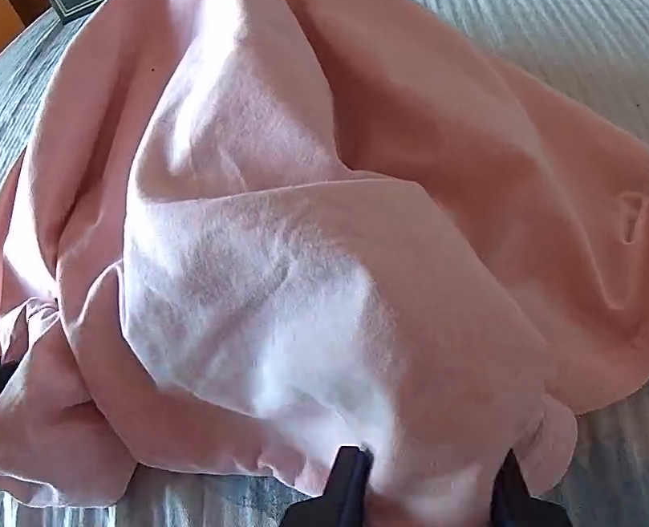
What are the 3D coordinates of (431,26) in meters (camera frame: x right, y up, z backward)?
(0.039, 0.098, -0.183)

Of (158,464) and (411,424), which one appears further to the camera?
(158,464)

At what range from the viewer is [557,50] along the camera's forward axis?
240mm

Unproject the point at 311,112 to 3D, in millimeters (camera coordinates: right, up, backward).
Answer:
(-5, 43, -138)

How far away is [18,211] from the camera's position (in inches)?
7.56

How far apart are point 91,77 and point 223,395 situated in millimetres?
156

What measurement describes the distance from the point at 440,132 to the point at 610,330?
83mm

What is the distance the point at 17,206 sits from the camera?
19.6 centimetres

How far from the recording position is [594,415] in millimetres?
137

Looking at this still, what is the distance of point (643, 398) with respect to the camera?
0.135m

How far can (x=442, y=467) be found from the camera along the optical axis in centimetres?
8.7

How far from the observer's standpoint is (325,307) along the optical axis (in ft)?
0.333

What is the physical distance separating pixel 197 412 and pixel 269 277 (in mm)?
68

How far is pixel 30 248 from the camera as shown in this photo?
0.181 metres

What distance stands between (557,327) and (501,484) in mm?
65

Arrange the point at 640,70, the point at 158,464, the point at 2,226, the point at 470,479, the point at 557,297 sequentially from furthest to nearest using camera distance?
the point at 2,226 → the point at 640,70 → the point at 158,464 → the point at 557,297 → the point at 470,479

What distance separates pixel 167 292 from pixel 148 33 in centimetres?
14.1

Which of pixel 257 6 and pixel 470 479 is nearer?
pixel 470 479

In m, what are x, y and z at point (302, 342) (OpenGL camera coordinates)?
(-0.005, -0.017, -0.107)

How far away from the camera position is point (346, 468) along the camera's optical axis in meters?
0.096

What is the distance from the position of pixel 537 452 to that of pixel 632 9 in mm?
311

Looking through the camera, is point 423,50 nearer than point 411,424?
No

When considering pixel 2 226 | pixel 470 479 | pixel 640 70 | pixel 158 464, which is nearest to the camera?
pixel 470 479
